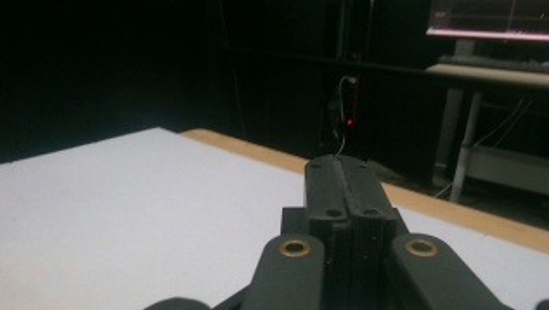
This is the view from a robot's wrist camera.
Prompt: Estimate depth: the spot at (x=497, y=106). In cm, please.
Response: About 192.6 cm.

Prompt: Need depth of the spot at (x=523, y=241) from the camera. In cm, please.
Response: About 43.3 cm.

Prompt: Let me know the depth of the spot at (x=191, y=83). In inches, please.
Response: About 61.3 in.

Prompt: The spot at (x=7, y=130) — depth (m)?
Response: About 1.027 m.

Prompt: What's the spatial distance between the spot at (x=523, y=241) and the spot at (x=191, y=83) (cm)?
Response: About 134.9 cm.

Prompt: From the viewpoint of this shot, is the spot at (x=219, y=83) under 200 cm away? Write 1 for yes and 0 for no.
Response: 1

